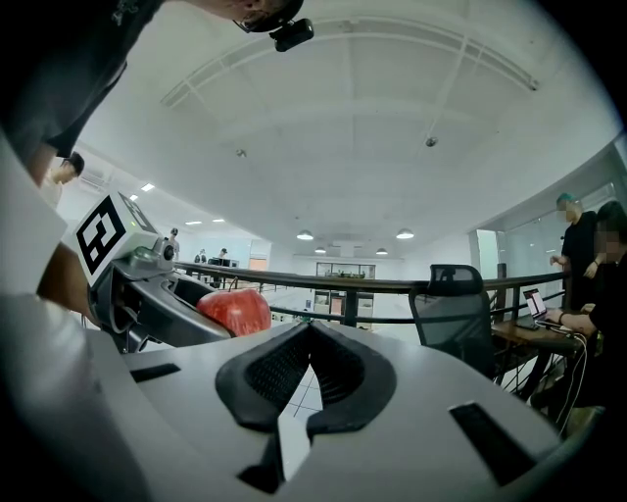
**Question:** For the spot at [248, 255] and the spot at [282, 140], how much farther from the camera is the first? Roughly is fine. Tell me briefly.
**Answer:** About 305 centimeters.

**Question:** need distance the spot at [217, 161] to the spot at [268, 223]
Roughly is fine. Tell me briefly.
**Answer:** Straight line: 283 centimeters.

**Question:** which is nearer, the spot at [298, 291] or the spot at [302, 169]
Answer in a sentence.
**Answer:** That's the spot at [302, 169].

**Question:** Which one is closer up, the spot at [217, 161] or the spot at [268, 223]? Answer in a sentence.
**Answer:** It looks like the spot at [217, 161] is nearer.

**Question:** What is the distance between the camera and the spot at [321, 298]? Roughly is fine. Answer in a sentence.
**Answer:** That's 694 centimeters.

